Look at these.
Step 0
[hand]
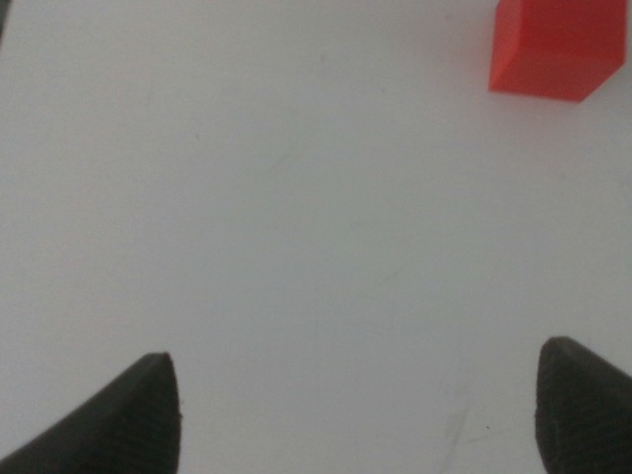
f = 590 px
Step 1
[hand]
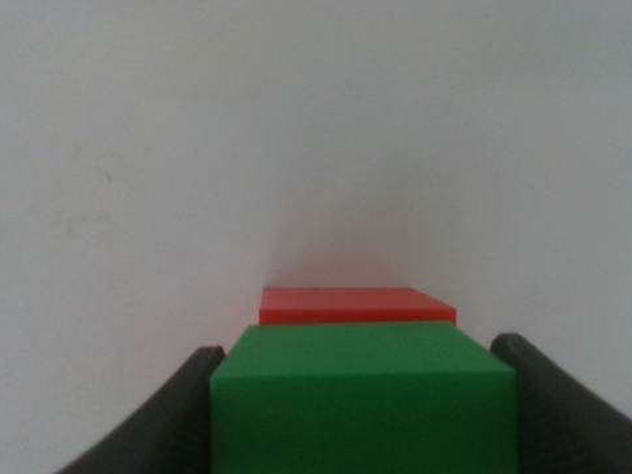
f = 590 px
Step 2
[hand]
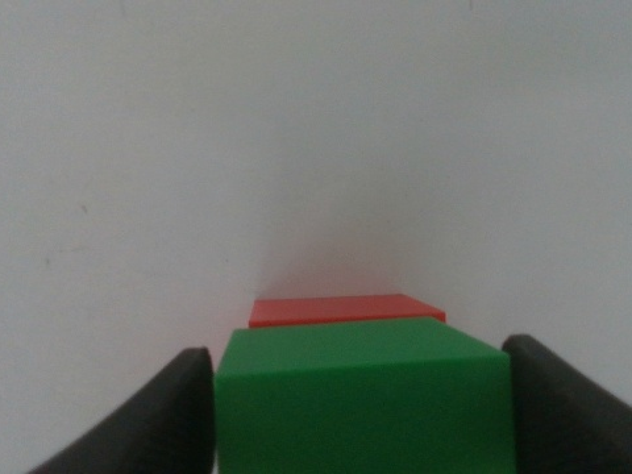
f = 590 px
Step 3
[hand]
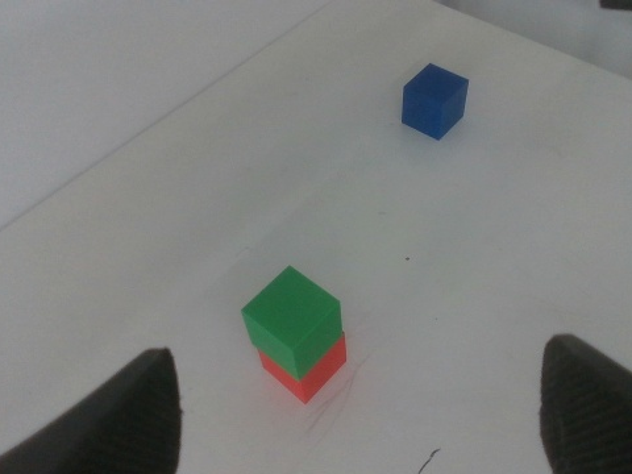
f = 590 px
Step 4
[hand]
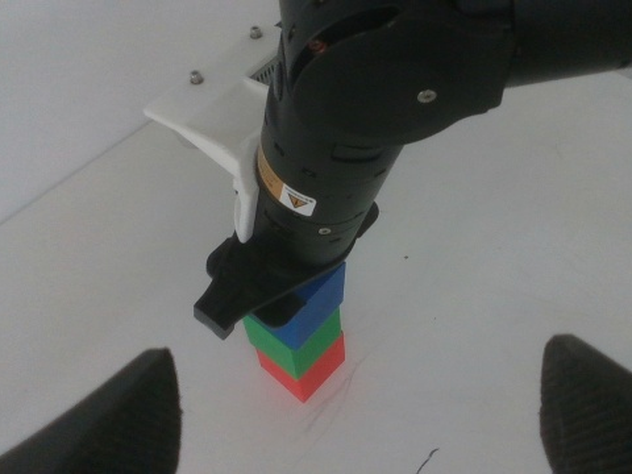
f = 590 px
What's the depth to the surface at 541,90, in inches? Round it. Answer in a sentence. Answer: Relative to the camera, the surface at 541,90 sits at a depth of 27 inches.
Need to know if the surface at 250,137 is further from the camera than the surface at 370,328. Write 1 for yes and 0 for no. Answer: 0
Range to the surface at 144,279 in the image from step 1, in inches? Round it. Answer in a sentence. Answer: The depth at the surface at 144,279 in the image from step 1 is 8 inches.
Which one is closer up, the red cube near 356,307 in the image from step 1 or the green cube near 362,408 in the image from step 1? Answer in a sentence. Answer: Of the green cube near 362,408 in the image from step 1 and the red cube near 356,307 in the image from step 1, the one nearer the lens is the green cube.
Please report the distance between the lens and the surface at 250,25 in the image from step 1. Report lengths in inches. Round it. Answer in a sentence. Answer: The depth of the surface at 250,25 in the image from step 1 is 8 inches.
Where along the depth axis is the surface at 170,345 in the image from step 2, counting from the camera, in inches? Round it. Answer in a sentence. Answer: The surface at 170,345 in the image from step 2 has a depth from the camera of 8 inches.
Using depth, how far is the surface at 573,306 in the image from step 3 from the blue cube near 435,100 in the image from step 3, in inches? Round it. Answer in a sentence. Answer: The distance from the surface at 573,306 in the image from step 3 to the blue cube near 435,100 in the image from step 3 is 10 inches.
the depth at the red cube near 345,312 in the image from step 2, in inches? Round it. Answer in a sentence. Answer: In camera coordinates, the red cube near 345,312 in the image from step 2 has a depth of 7 inches.
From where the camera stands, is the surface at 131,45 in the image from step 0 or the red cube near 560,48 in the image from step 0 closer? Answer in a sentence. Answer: When the surface at 131,45 in the image from step 0 and the red cube near 560,48 in the image from step 0 are compared by distance to the camera, the closer is the red cube near 560,48 in the image from step 0.
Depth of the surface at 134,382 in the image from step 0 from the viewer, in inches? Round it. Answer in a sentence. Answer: The surface at 134,382 in the image from step 0 sits 4 inches from the camera.
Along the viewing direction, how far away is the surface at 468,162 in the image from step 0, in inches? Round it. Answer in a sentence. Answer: In camera coordinates, the surface at 468,162 in the image from step 0 has a depth of 12 inches.
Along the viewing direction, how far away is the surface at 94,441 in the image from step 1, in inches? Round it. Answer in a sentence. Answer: The distance between the lens and the surface at 94,441 in the image from step 1 is 8 inches.
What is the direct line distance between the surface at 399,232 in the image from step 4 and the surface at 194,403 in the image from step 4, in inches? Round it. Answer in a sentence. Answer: The vector from the surface at 399,232 in the image from step 4 to the surface at 194,403 in the image from step 4 has a length of 10 inches.
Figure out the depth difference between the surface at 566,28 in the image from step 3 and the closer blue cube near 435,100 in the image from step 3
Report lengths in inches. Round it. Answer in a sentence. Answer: The front-to-back separation from the blue cube near 435,100 in the image from step 3 back to the surface at 566,28 in the image from step 3 is 9 inches.
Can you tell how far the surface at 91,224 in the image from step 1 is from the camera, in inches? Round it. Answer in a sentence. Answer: The camera is separated from the surface at 91,224 in the image from step 1 by 8 inches.
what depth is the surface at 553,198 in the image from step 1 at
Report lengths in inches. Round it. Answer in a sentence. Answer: The z-distance from the camera to the surface at 553,198 in the image from step 1 is 8 inches.
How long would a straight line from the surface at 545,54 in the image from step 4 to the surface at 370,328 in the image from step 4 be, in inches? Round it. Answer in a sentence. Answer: Measured point to point, the surface at 545,54 in the image from step 4 and the surface at 370,328 in the image from step 4 are 15 inches apart.
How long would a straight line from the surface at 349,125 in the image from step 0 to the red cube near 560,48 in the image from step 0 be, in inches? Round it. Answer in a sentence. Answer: Going straight from the surface at 349,125 in the image from step 0 to the red cube near 560,48 in the image from step 0 covers 4 inches.
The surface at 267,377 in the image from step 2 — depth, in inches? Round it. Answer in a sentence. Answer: Seen from the camera, the surface at 267,377 in the image from step 2 lies at a depth of 4 inches.
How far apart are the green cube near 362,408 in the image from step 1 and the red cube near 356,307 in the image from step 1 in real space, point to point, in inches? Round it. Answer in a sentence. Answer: The distance from the green cube near 362,408 in the image from step 1 to the red cube near 356,307 in the image from step 1 is 3 inches.
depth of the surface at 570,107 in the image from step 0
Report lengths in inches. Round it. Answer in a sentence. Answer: The camera sees the surface at 570,107 in the image from step 0 at a depth of 12 inches.
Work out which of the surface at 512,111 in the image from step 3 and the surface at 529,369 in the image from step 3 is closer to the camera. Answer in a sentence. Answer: Comparing the surface at 512,111 in the image from step 3 and the surface at 529,369 in the image from step 3, the smaller distance from the camera belongs to the surface at 529,369 in the image from step 3.
